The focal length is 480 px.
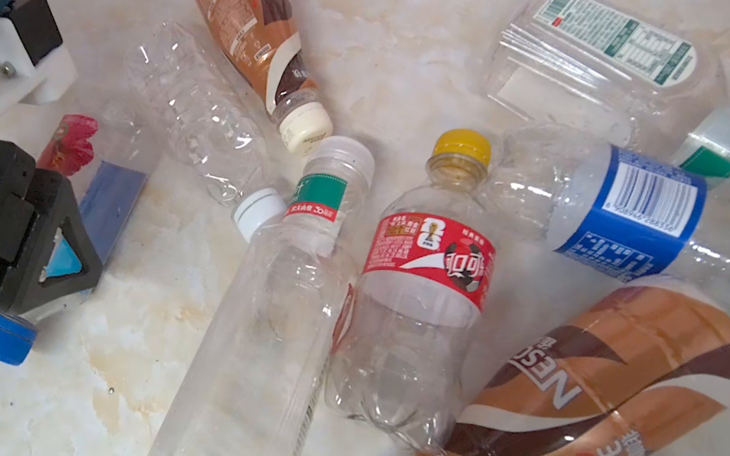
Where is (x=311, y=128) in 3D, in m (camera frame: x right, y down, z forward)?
(-0.036, -0.058, 0.304)

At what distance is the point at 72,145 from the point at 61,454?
173 millimetres

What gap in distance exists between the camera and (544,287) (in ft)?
0.99

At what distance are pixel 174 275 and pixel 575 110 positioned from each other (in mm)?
253

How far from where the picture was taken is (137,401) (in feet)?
0.84

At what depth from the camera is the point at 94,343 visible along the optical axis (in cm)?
26.6

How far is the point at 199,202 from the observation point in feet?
1.02

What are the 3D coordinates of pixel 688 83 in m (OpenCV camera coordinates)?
(0.152, -0.065, 0.287)

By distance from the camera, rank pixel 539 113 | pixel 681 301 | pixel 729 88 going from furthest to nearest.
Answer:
pixel 729 88
pixel 539 113
pixel 681 301

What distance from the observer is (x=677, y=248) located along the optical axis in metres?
0.26

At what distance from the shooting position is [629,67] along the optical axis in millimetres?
289

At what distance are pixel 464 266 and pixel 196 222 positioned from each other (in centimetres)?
17.0

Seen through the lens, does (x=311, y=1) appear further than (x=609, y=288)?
Yes

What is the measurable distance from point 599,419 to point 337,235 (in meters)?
0.14

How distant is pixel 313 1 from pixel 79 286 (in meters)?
0.27

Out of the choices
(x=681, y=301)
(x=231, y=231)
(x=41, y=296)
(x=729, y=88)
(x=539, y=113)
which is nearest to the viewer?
(x=41, y=296)

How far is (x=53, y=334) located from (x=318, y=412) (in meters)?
0.18

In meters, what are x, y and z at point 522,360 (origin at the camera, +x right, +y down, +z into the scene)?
(0.070, 0.058, 0.245)

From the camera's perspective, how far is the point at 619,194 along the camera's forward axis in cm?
26.4

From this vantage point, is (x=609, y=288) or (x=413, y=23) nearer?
(x=609, y=288)

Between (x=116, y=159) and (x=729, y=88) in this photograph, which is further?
(x=729, y=88)

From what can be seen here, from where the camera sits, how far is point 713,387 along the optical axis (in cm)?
22.7

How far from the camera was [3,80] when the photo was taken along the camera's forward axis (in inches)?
7.68
